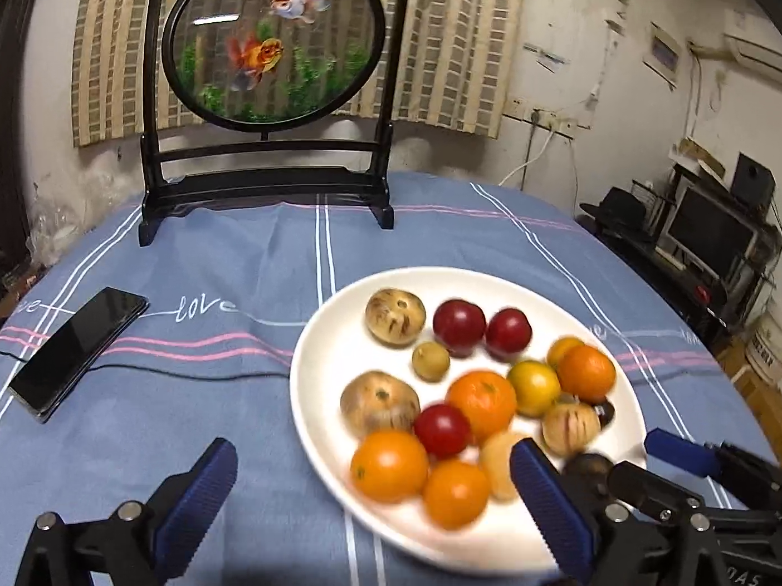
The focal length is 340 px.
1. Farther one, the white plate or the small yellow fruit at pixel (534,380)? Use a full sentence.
In this photo, of the white plate and the small yellow fruit at pixel (534,380), the more distant one is the white plate.
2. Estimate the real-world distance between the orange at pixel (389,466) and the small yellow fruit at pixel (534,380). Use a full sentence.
A straight line from the orange at pixel (389,466) to the small yellow fruit at pixel (534,380) would be 116 mm long.
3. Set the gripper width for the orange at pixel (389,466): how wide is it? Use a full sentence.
The breadth of the orange at pixel (389,466) is about 36 mm.
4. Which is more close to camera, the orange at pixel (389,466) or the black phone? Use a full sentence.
Of the orange at pixel (389,466) and the black phone, the one in front from the camera's view is the orange.
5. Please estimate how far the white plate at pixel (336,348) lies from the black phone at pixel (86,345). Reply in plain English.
Straight-line distance, the white plate at pixel (336,348) to the black phone at pixel (86,345): 218 mm.
